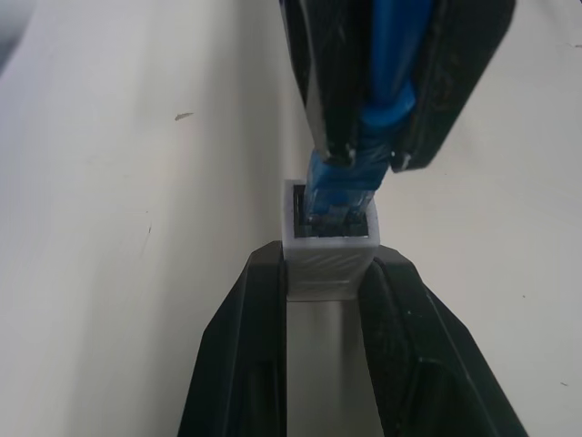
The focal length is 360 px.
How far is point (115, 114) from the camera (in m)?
0.135
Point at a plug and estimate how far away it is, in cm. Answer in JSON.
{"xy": [341, 196], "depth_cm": 6.8}
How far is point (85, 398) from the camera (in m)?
0.094
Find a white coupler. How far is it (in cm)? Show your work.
Position in the image: (330, 244)
Edges: (282, 241), (379, 241)
Apparent span = 379 - 282 = 97 px
True span ≈ 2.0 cm
Distance = focal length × true span / apparent span = 360 × 2.0 / 97 = 7.4 cm
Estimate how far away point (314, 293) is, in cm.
9.4
